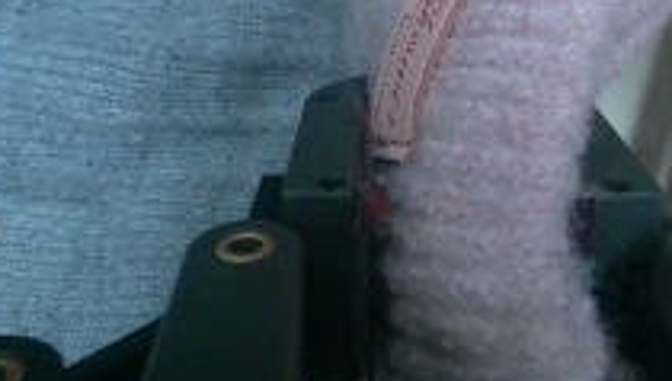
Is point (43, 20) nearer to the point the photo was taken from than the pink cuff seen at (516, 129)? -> no
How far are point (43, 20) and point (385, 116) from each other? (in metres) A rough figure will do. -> The distance is about 0.06 m.
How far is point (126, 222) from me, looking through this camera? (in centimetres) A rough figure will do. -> Roughly 11 cm from the viewpoint.
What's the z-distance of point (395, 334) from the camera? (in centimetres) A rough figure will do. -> The depth is 8 cm.
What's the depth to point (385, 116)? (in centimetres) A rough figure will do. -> 9 cm.
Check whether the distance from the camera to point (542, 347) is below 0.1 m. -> yes
